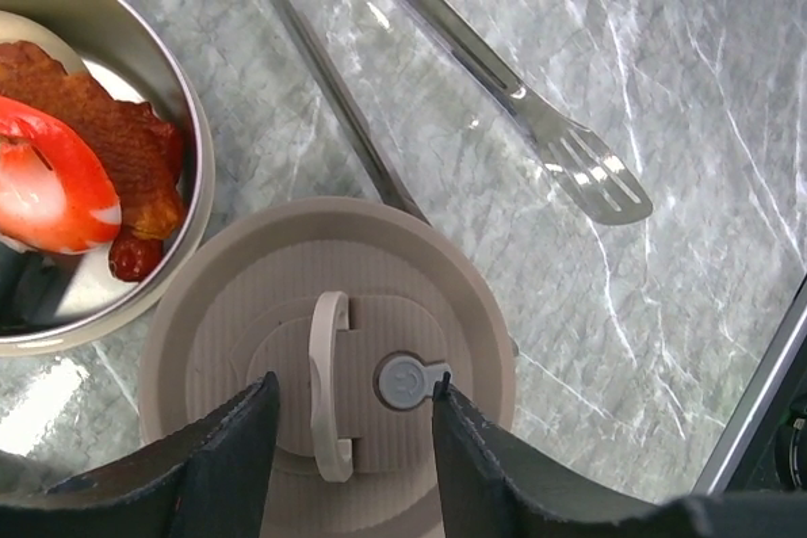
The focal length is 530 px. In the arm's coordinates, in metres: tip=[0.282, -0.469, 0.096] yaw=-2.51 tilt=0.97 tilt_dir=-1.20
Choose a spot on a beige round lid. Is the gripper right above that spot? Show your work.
Beige round lid: at (343, 297)
Going straight down, the gripper lands at: (343, 388)
Gap right in the picture ≈ -0.002 m
Gap up in the picture ≈ 0.028 m
Picture right, in the arm's axes = (cos(yaw), sin(yaw)) = (cos(-2.51), sin(-2.51)) = (-0.807, -0.590)
Picture up, in the arm's axes = (-sin(yaw), cos(yaw)) = (0.590, -0.807)
Move = gap right × picture right + gap up × picture up = -0.002 × (-0.807, -0.590) + 0.028 × (0.590, -0.807) = (0.018, -0.021) m
Goal = tip + move = (0.282, -0.469) + (0.018, -0.021) = (0.300, -0.490) m
Distance to move = √(0.018² + (-0.021)²) = 0.028 m
Lined up (within 0.02 m)? 0.028 ≥ 0.02, so no
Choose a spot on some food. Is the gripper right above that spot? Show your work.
Food: at (57, 209)
Going straight down, the gripper lands at: (343, 388)
Gap right in the picture ≈ -0.080 m
Gap up in the picture ≈ 0.050 m
Picture right, in the arm's axes = (cos(yaw), sin(yaw)) = (cos(-2.51), sin(-2.51)) = (-0.807, -0.590)
Picture up, in the arm's axes = (-sin(yaw), cos(yaw)) = (0.590, -0.807)
Move = gap right × picture right + gap up × picture up = -0.080 × (-0.807, -0.590) + 0.050 × (0.590, -0.807) = (0.094, 0.007) m
Goal = tip + move = (0.282, -0.469) + (0.094, 0.007) = (0.376, -0.462) m
Distance to move = √(0.094² + 0.007²) = 0.094 m
Lined up (within 0.02 m)? 0.094 ≥ 0.02, so no
